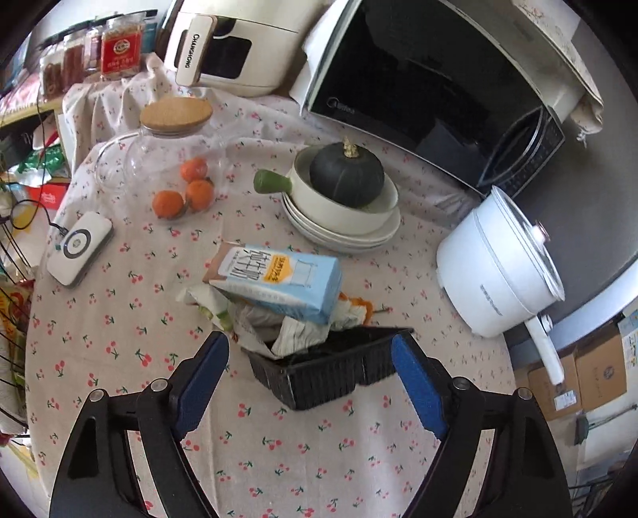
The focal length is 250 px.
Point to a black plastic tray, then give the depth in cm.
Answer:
(319,370), 13.6 cm

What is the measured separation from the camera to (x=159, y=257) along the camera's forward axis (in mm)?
232

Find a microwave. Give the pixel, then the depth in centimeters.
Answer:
[431,87], 23.7 centimeters

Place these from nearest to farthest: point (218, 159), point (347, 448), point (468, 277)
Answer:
point (347, 448) < point (218, 159) < point (468, 277)

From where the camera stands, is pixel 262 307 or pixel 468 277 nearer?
pixel 262 307

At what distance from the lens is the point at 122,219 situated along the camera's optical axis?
0.232 m

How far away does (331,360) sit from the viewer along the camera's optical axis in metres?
0.141

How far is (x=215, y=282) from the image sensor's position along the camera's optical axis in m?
0.201

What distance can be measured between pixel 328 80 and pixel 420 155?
0.616 feet

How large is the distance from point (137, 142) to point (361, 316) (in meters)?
0.313

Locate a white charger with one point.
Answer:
[80, 247]

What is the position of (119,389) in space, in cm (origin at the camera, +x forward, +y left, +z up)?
(14.9, 17.5, -11.0)

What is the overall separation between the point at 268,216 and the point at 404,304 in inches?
8.78

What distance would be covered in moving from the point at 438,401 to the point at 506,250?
0.315m

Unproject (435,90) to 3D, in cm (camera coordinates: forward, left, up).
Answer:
(24.0, -17.1, 24.8)

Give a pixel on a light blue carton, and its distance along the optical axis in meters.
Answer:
[278, 283], 0.195 meters

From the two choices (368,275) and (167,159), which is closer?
(167,159)

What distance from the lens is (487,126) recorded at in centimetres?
27.3

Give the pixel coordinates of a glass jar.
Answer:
(167,147)

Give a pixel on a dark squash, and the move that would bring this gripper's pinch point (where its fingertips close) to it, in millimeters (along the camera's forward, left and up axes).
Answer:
[347,175], offset (145, -42, 146)

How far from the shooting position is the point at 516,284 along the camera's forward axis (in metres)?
0.259

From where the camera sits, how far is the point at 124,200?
0.244 metres

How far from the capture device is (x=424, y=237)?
439mm
